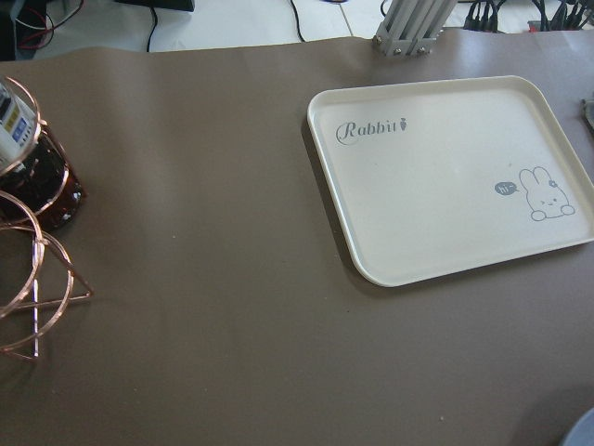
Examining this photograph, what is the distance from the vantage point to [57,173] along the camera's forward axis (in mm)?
312

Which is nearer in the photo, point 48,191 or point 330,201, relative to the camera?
point 48,191

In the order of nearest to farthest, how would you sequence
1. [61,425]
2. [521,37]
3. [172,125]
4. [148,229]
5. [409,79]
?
[61,425] → [148,229] → [172,125] → [409,79] → [521,37]

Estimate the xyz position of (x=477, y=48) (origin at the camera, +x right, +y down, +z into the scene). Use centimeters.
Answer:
(23.3, -22.8, 55.7)

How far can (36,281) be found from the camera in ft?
1.13

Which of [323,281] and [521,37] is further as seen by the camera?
[521,37]

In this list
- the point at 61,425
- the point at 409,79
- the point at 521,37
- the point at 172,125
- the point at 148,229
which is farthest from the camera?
the point at 521,37

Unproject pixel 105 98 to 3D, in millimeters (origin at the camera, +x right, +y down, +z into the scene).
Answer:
(-189, -125, 424)

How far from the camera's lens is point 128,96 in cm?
43.0

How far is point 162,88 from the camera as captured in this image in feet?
1.45

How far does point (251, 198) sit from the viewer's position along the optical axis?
1.348 ft

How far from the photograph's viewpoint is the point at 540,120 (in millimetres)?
524

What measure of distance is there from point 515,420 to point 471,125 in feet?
1.02

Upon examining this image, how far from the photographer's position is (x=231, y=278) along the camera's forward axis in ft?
1.24

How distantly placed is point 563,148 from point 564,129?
0.120 ft

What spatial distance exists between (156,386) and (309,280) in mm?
152

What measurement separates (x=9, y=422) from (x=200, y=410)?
134 millimetres

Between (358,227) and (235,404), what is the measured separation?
0.19m

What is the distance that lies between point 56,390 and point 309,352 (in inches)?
7.67

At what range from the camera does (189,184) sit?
40.4 centimetres

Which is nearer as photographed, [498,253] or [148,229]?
[148,229]

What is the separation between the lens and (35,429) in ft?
1.01

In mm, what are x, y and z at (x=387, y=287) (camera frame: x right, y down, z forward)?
(83, 57, 400)
